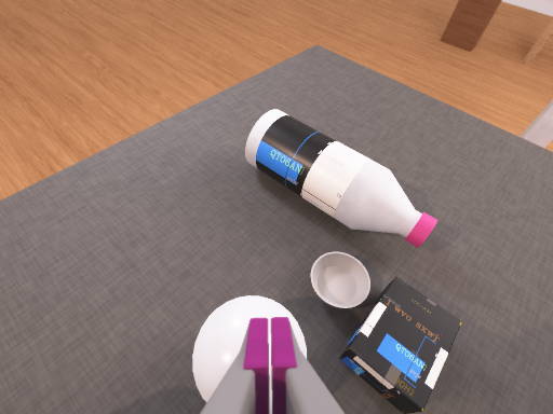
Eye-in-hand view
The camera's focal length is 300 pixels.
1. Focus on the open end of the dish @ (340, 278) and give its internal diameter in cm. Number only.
4.7
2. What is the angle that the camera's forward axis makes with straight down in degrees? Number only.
38
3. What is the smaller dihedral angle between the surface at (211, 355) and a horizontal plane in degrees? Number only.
39
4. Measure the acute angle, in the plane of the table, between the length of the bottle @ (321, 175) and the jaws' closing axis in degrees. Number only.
41
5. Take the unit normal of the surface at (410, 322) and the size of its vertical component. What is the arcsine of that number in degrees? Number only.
90
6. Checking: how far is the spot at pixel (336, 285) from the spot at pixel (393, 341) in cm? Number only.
6.5
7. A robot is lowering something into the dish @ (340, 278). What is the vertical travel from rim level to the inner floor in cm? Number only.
1.3
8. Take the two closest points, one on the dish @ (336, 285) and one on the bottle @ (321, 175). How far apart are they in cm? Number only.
2.6
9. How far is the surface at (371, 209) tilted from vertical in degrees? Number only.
29
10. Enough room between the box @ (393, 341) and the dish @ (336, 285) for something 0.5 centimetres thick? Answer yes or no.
yes
